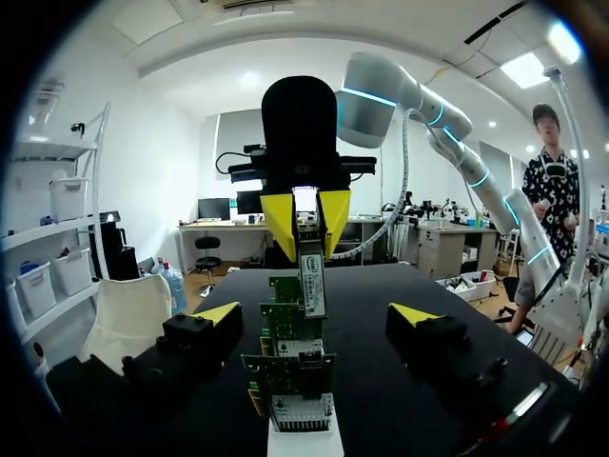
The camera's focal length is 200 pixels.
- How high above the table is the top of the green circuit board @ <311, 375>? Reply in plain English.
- Its top is 6.0 in up.
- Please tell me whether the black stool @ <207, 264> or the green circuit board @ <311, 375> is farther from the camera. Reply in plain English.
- The black stool is more distant.
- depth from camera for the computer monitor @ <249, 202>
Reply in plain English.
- Around 105.0 in.
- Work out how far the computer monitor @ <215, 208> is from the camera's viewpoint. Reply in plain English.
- About 114.3 in.
